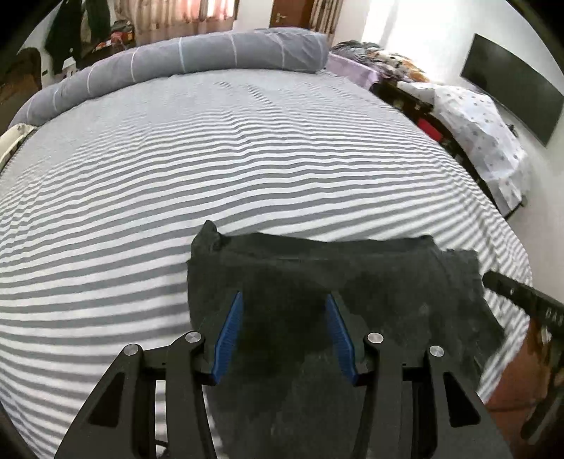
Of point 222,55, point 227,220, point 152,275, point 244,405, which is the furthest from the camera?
point 222,55

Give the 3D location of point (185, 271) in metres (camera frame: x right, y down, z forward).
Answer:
(-0.083, 0.029, 0.171)

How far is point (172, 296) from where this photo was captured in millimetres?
157

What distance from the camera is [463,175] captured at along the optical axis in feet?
1.467

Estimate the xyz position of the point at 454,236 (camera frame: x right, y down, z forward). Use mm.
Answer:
(277, -3, 269)

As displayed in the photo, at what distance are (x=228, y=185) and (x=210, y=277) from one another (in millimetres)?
126

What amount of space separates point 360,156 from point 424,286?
251 mm

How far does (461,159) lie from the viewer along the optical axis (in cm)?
105.9

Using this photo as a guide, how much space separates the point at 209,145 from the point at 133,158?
119 millimetres

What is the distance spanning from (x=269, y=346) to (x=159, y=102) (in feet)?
1.773

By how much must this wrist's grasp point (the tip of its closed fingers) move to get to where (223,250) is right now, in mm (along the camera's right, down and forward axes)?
(-47, -25, 37)

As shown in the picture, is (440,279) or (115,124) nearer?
(440,279)

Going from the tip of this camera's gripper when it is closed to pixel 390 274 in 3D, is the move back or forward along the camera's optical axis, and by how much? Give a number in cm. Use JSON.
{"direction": "forward", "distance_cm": 4.0}

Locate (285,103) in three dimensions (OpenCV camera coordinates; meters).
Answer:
(0.005, -0.306, 0.427)

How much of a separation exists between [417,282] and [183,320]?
20.6cm

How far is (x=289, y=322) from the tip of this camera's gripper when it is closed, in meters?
0.020

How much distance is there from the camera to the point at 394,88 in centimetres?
131.1

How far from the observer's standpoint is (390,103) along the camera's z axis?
1.456 metres

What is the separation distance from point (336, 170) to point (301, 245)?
15.6 centimetres

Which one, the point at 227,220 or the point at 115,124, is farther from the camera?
the point at 115,124

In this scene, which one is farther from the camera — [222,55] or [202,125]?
[222,55]

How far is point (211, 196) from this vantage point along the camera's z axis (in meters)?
0.224

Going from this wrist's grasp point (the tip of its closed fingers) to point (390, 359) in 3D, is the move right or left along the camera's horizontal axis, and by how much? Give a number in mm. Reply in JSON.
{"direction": "right", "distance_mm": 37}

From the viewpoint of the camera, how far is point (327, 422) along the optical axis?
0.100m

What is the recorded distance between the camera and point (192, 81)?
488 millimetres

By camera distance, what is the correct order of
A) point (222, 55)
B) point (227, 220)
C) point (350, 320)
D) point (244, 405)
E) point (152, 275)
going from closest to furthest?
point (350, 320) < point (244, 405) < point (152, 275) < point (227, 220) < point (222, 55)

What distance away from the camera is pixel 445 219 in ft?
0.947
